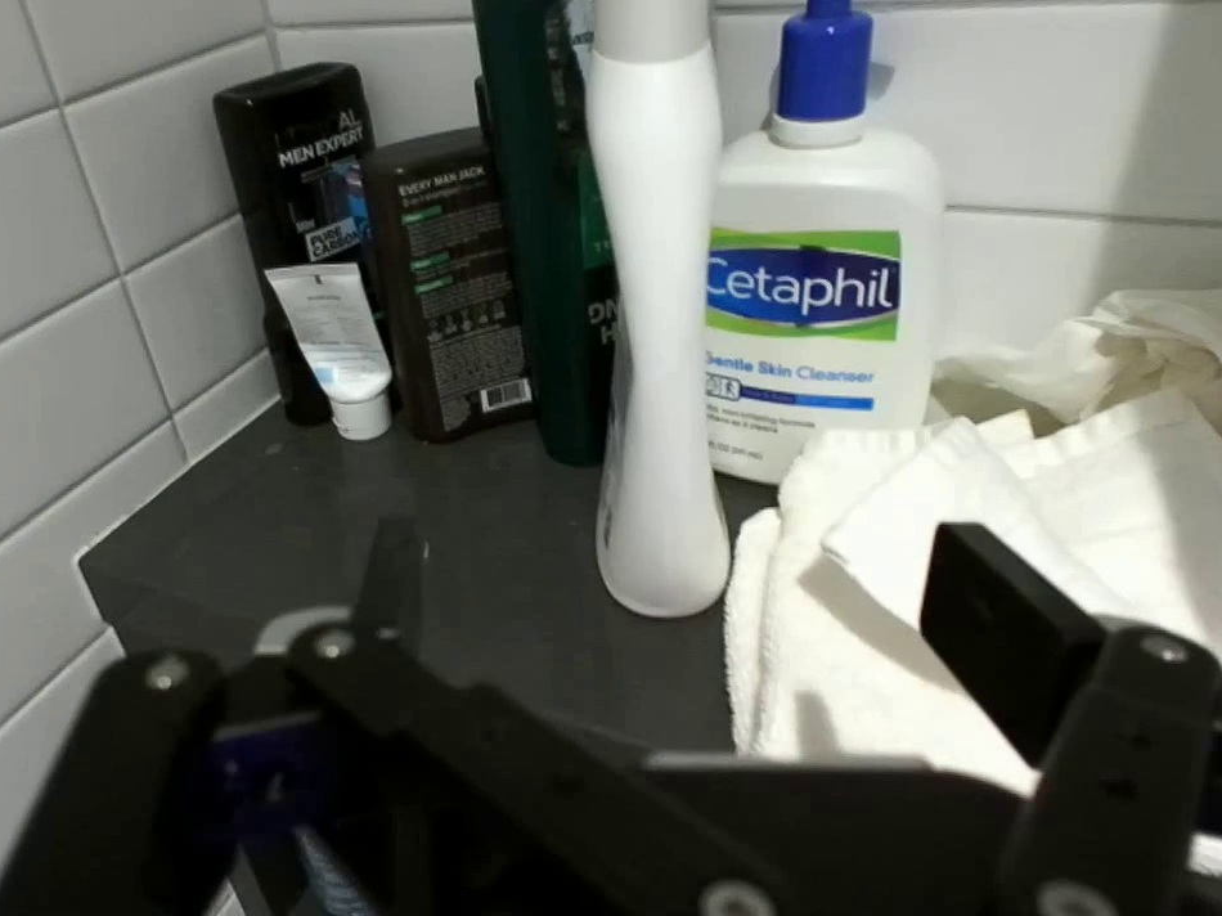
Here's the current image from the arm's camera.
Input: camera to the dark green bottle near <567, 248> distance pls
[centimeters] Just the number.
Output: 36.6
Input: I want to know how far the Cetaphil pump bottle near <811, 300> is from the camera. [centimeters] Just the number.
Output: 35.1
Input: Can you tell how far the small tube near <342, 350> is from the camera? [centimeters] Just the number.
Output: 45.4
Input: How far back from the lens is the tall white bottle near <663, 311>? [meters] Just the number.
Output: 0.276
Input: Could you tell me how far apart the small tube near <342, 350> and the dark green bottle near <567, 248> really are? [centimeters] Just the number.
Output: 13.8
